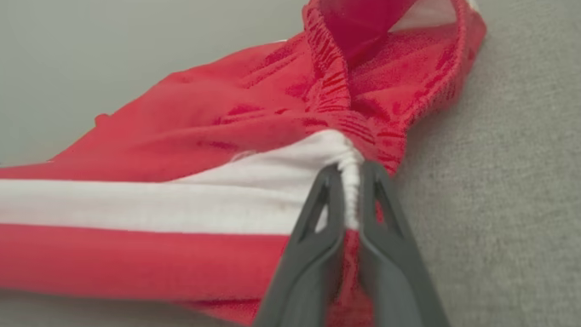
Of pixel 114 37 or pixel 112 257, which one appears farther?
pixel 114 37

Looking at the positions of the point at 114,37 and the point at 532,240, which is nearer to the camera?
the point at 532,240

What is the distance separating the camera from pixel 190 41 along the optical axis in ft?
2.146

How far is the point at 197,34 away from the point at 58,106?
35.1 cm

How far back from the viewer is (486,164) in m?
0.135

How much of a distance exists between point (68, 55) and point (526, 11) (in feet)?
2.397

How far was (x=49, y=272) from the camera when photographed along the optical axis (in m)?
0.171

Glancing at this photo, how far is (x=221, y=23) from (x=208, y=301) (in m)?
0.538

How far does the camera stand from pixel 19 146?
94.0 cm

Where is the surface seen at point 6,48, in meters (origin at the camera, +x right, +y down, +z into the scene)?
(-0.473, -0.193, 0.749)

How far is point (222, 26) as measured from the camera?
62.2 centimetres

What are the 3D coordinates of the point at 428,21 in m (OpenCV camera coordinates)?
(0.070, -0.073, 0.207)

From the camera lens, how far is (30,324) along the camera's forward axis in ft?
0.703

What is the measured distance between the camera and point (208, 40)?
2.120 ft

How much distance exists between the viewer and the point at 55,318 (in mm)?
206

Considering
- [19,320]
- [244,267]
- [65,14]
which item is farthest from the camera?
[65,14]

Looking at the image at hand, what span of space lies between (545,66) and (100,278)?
184mm

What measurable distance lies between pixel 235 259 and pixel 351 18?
0.136 metres

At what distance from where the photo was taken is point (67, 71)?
2.485 feet

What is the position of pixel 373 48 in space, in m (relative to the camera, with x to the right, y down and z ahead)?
(0.043, -0.061, 0.216)

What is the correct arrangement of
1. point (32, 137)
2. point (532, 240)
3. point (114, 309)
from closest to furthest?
point (532, 240), point (114, 309), point (32, 137)

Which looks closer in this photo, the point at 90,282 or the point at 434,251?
the point at 434,251

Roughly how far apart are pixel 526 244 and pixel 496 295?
0.017m
